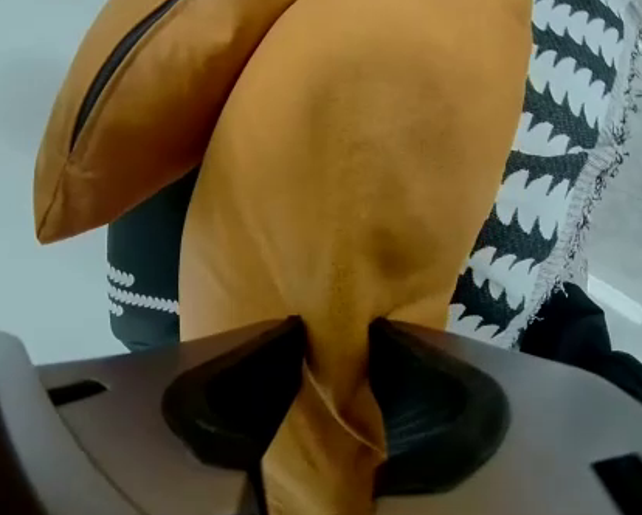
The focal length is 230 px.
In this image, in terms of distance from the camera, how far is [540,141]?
0.382ft

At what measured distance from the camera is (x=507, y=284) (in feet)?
0.50

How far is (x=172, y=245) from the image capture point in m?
0.55

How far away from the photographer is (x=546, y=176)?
0.12 meters

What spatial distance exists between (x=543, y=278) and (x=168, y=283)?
2.431ft

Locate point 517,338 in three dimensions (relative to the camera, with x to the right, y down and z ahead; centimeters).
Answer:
(15.2, 7.2, 15.4)

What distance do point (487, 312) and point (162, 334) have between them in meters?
0.83

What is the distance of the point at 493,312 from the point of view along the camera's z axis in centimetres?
16.3

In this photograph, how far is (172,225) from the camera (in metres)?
0.52

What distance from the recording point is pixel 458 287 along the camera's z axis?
0.598 ft

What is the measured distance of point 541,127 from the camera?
0.371 ft

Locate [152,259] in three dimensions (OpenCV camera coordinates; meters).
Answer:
(-0.434, 0.023, 0.548)

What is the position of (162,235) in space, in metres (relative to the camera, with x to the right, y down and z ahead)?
(-0.392, -0.040, 0.523)

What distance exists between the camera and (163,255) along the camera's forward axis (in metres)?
0.55
